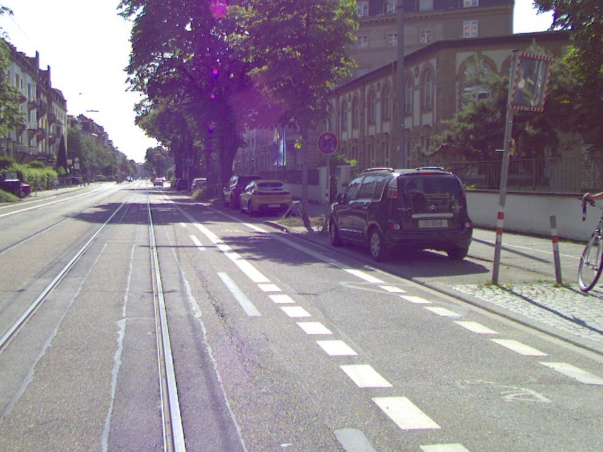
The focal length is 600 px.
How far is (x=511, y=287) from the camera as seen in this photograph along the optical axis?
8761 millimetres

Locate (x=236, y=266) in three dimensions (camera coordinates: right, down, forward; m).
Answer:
(-1.08, 0.63, 9.95)

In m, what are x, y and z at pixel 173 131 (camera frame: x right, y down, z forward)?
(-14.64, -10.40, 67.65)

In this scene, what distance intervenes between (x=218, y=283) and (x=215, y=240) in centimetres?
564

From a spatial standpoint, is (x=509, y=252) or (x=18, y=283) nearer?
(x=18, y=283)

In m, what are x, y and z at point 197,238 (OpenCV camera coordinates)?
(-2.48, 0.30, 14.11)

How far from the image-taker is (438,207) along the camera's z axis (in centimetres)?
1094

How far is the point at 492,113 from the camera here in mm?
25955

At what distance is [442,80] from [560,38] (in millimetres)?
5356

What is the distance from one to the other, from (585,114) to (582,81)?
3088mm

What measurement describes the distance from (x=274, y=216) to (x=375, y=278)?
14114 mm

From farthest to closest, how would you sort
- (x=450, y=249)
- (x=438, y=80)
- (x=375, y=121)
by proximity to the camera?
(x=375, y=121) → (x=438, y=80) → (x=450, y=249)

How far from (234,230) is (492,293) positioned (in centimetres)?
980

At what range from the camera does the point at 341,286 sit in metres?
8.43

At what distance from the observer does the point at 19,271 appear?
350 inches

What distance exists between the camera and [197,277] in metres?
8.75

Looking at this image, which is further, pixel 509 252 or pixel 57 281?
pixel 509 252

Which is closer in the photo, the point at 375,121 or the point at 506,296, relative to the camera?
the point at 506,296

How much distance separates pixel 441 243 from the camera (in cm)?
1093

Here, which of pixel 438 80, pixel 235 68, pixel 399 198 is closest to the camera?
pixel 399 198

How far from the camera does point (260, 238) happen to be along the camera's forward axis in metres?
14.9

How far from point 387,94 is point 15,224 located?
26.8 m

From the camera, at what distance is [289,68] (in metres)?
17.3
